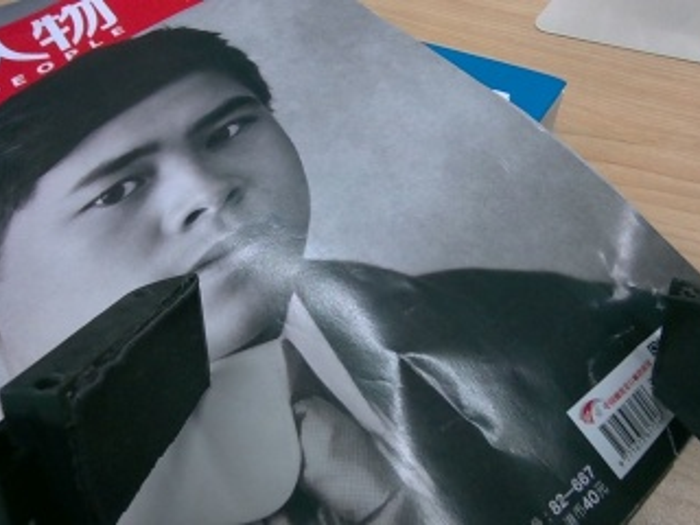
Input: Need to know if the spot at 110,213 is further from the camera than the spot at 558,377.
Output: yes
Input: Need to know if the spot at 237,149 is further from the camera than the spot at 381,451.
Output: yes
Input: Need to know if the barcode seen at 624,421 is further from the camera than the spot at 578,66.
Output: no
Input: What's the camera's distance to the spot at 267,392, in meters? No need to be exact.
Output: 0.09 m or so.
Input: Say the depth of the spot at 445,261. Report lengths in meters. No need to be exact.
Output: 0.10 m, roughly.
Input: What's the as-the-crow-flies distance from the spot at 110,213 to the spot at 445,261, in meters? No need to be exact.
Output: Just about 0.09 m.
